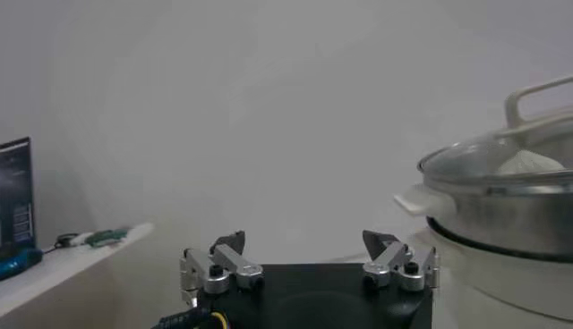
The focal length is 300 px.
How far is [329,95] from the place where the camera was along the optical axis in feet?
2.112

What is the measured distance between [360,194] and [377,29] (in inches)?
13.88

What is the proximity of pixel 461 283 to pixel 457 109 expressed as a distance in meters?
0.423

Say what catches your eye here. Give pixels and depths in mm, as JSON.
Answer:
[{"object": "lidded steamer", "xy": [514, 210], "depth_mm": 244}]

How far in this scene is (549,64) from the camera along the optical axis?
579mm

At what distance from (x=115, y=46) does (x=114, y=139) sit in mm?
221

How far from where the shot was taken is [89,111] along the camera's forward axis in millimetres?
724

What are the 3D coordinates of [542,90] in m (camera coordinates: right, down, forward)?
(0.512, -0.157, 0.587)

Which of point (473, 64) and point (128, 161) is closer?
point (473, 64)

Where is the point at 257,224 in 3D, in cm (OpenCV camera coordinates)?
(-6.9, 13.1, 70.0)

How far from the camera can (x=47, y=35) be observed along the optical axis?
717mm

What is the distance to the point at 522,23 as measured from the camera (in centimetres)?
58.0

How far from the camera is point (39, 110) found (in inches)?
29.21

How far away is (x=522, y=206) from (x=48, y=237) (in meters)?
0.991

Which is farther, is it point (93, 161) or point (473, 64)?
point (93, 161)

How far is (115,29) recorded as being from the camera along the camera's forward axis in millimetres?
692

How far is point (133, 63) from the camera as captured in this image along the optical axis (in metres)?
0.694

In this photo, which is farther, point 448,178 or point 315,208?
point 315,208
